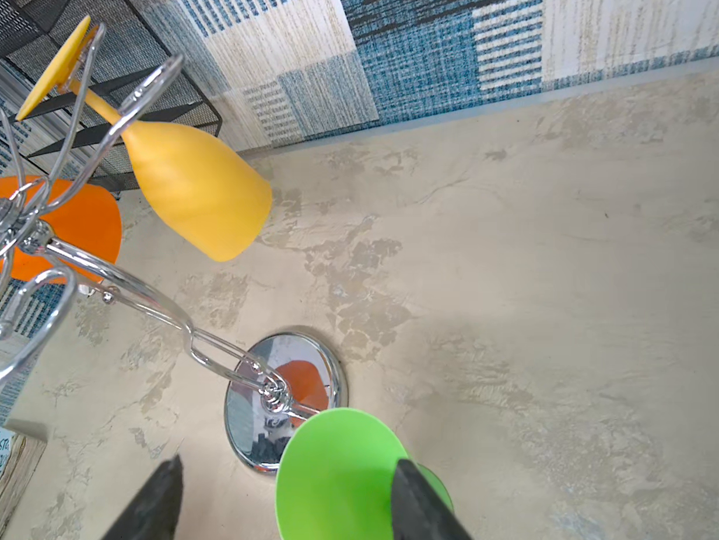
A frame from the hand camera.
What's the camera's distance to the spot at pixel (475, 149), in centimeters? 52.0
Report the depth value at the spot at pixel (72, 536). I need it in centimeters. 43.7
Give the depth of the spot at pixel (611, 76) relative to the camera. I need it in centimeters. 53.3
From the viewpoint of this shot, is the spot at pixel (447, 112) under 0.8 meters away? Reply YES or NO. YES
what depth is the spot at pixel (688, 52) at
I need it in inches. 19.7
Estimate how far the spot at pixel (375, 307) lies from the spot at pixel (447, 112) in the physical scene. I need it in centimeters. 30.8
